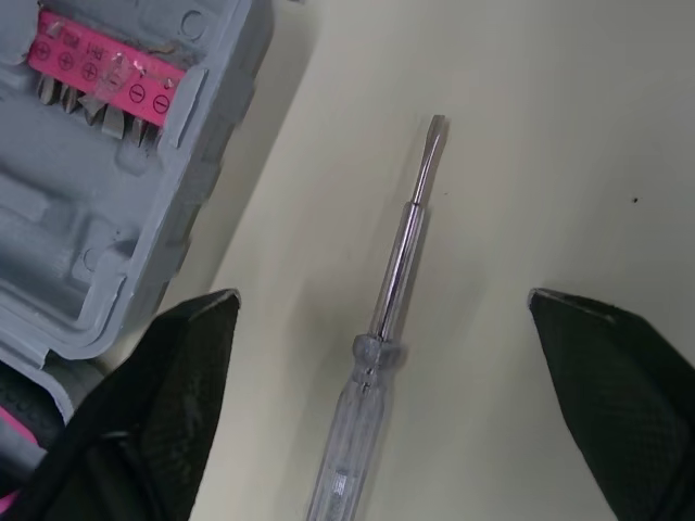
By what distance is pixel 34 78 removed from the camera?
0.398ft

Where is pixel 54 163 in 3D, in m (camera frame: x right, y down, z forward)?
(-0.088, -0.029, 0.127)

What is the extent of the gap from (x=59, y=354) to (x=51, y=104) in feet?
0.239

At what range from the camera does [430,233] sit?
0.371 ft

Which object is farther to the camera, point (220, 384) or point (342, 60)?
point (342, 60)

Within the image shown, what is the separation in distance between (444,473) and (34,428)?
118mm

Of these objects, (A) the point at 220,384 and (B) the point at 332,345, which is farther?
(B) the point at 332,345

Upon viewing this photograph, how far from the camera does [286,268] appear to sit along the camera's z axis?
0.120 metres

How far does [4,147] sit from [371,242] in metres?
0.116

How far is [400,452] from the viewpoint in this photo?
0.379 feet

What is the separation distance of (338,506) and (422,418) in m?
0.036

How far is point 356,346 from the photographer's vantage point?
4.61 inches

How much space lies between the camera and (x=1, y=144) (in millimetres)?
129

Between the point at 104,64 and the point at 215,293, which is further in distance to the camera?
the point at 104,64

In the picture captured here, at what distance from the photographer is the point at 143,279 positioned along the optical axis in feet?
0.368

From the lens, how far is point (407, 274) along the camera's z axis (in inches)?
4.49

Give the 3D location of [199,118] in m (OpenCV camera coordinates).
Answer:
(-0.037, -0.035, 0.104)

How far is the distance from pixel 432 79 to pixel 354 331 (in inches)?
2.77

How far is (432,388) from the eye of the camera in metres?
0.113

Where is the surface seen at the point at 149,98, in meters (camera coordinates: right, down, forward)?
(-0.053, -0.043, 0.113)
